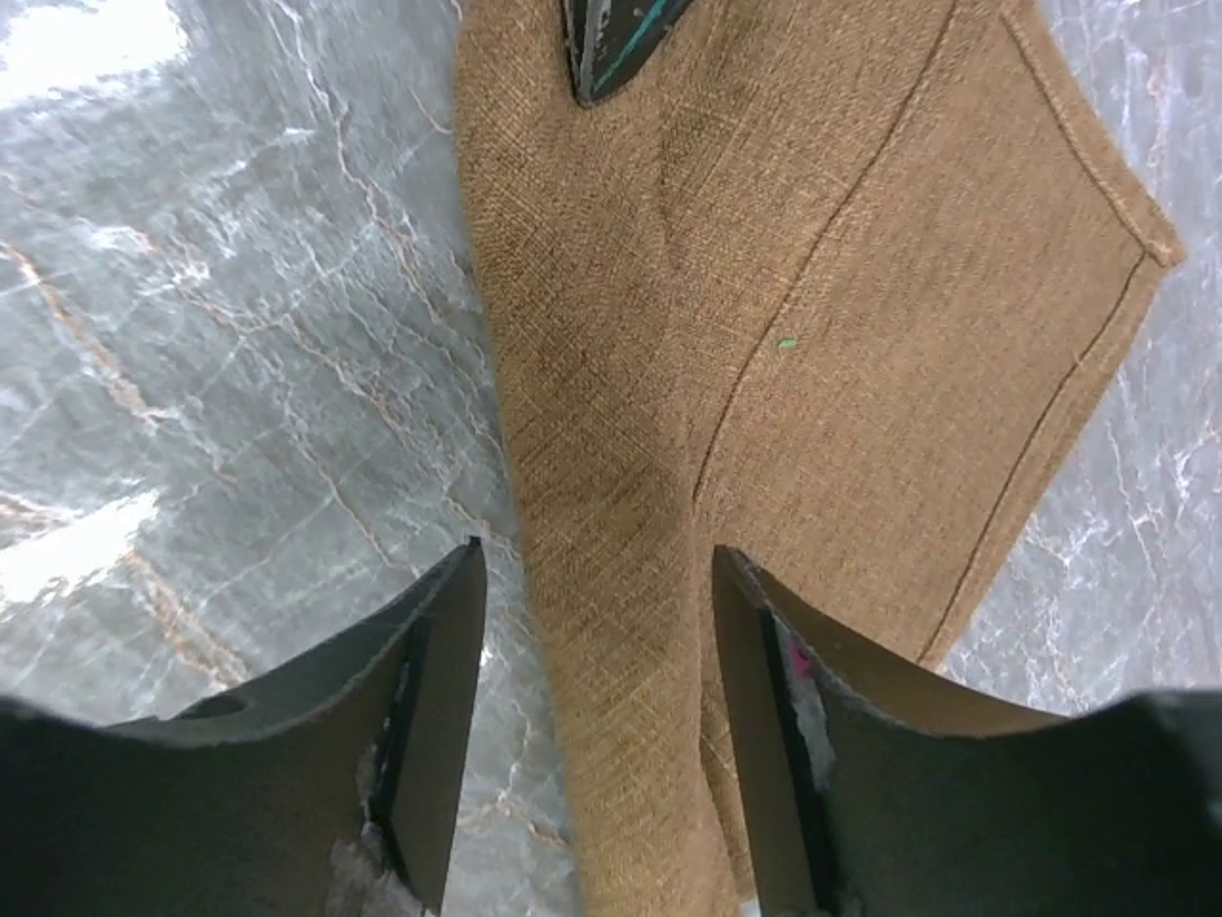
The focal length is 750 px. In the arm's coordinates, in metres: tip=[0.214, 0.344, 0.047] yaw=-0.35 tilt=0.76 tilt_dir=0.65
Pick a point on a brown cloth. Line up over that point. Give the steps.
Brown cloth: at (821, 287)
Where the gripper would land: (547, 526)
Gap right in the picture ≈ 0.082 m
Gap up in the picture ≈ 0.051 m
Picture right, in the arm's axes = (cos(yaw), sin(yaw)) = (cos(-0.35), sin(-0.35)) = (0.939, -0.343)
Picture up, in the arm's axes = (-sin(yaw), cos(yaw)) = (0.343, 0.939)
Move = gap right × picture right + gap up × picture up = 0.082 × (0.939, -0.343) + 0.051 × (0.343, 0.939) = (0.094, 0.020) m
New position = tip + move = (0.214, 0.344) + (0.094, 0.020) = (0.308, 0.364) m
Length of the move = √(0.094² + 0.020²) = 0.096 m
Lined up to begin with (within 0.02 m)? 0.096 ≥ 0.02, so no
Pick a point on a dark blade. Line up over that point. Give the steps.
Dark blade: at (613, 37)
Where the gripper would land: (547, 526)
Gap right in the picture ≈ 0.008 m
Gap up in the picture ≈ 0.098 m
Picture right, in the arm's axes = (cos(yaw), sin(yaw)) = (cos(-0.35), sin(-0.35)) = (0.939, -0.343)
Picture up, in the arm's axes = (-sin(yaw), cos(yaw)) = (0.343, 0.939)
Move = gap right × picture right + gap up × picture up = 0.008 × (0.939, -0.343) + 0.098 × (0.343, 0.939) = (0.041, 0.089) m
New position = tip + move = (0.214, 0.344) + (0.041, 0.089) = (0.255, 0.433) m
Length of the move = √(0.041² + 0.089²) = 0.098 m
Lined up to begin with (within 0.02 m)? 0.098 ≥ 0.02, so no
